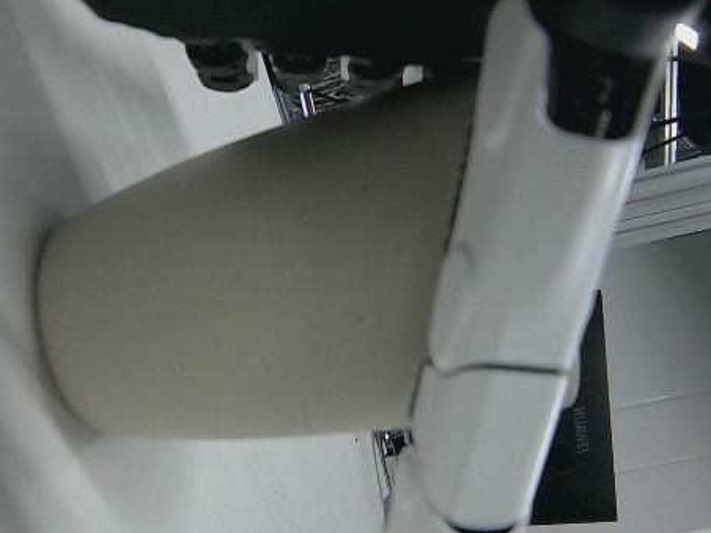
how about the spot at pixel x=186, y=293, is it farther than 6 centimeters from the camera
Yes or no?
yes

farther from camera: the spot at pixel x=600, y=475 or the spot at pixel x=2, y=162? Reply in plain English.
The more distant is the spot at pixel x=600, y=475.

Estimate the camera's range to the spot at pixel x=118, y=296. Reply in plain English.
Approximately 13.8 centimeters.

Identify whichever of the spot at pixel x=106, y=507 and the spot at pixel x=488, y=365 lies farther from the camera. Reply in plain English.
My answer is the spot at pixel x=106, y=507.

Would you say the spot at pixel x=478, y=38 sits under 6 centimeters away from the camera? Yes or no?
no

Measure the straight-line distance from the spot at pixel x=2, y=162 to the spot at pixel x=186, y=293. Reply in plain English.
5.4 centimeters

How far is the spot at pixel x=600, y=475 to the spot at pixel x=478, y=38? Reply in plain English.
My estimate is 125.2 centimeters.

